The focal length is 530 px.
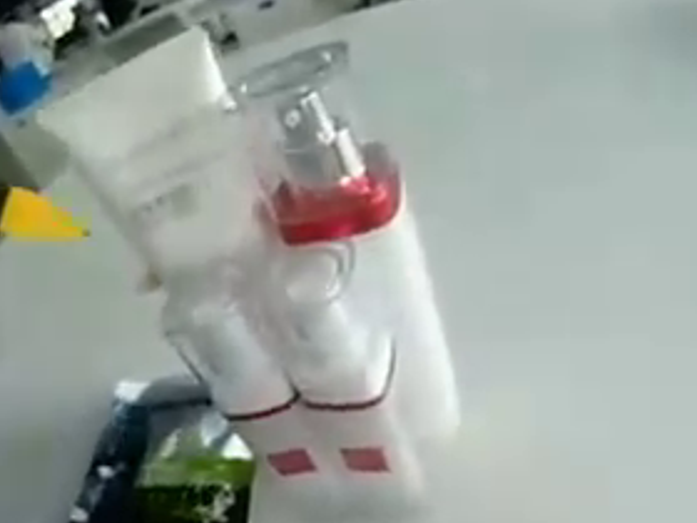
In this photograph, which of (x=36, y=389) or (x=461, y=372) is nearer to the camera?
(x=461, y=372)

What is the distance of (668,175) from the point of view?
0.32m

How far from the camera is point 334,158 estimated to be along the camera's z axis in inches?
5.91

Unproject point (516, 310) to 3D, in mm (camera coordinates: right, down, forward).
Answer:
(90, 23, 272)

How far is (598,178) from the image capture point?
0.34 m

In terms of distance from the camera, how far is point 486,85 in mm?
518

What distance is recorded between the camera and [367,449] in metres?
0.17

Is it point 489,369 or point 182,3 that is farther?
point 182,3

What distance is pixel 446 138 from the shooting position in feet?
1.48

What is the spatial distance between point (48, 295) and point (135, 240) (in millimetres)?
399

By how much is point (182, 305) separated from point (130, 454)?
0.540 feet

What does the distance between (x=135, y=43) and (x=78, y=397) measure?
196.8 centimetres

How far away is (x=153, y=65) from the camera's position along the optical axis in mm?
142

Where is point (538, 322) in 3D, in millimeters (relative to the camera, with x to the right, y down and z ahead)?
(99, 28, 260)

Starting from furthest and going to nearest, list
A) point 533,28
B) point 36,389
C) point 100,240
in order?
point 533,28 > point 100,240 > point 36,389

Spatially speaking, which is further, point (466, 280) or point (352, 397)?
point (466, 280)

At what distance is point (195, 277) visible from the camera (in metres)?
0.17

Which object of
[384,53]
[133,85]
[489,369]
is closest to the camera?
[133,85]

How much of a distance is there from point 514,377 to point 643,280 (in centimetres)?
9.8

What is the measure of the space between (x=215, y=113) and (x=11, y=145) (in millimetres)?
3179

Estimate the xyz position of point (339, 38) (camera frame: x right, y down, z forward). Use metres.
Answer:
(-0.001, -0.398, 0.884)

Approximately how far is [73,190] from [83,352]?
47.9 cm

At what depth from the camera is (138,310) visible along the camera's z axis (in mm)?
394
